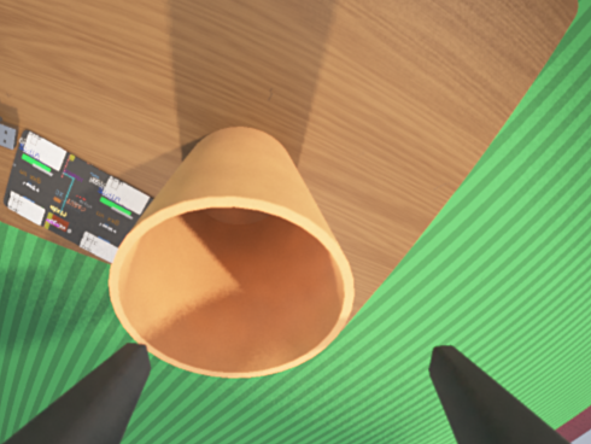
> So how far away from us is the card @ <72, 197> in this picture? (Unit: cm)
roughly 19.5 centimeters
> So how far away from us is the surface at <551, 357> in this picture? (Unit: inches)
roughly 13.1 inches
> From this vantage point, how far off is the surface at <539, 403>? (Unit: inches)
roughly 15.4 inches
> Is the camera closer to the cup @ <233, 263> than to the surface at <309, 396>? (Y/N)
Y
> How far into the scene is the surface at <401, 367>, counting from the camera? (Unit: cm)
roughly 30.5 centimeters
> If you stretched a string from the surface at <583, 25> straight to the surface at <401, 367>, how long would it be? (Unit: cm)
roughly 28.0 centimeters
